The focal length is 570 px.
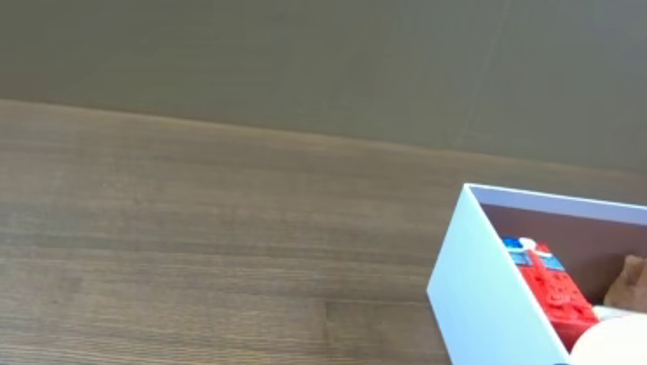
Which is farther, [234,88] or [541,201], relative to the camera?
[234,88]

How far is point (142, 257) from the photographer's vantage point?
0.391m

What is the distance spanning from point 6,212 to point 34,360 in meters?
0.155

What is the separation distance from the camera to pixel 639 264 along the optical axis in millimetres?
385

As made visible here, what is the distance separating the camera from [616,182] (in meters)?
0.669

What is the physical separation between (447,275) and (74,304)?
242 millimetres

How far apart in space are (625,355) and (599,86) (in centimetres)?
43.0

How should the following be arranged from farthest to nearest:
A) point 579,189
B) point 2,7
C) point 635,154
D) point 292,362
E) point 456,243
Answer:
point 635,154 > point 579,189 > point 2,7 > point 456,243 > point 292,362

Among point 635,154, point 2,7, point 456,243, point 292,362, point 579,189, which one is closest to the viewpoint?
point 292,362

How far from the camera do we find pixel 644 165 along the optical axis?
0.702 meters

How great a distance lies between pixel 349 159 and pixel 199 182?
0.553 ft

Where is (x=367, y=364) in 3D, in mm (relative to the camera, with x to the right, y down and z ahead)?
(26, 110, 345)

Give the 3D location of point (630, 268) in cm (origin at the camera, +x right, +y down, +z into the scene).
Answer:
(20.0, 5.6, 38.6)

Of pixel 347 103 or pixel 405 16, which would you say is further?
pixel 347 103

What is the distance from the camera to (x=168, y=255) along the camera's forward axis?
15.71 inches

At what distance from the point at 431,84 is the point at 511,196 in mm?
264

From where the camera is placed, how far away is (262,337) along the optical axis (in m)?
0.346

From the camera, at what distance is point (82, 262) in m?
0.373

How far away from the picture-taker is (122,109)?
594 mm

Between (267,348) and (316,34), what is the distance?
34.7cm

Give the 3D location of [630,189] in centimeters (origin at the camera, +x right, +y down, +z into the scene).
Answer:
(34.0, 0.8, 66.0)

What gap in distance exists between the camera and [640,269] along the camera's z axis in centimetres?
38.4

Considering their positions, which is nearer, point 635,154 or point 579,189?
point 579,189
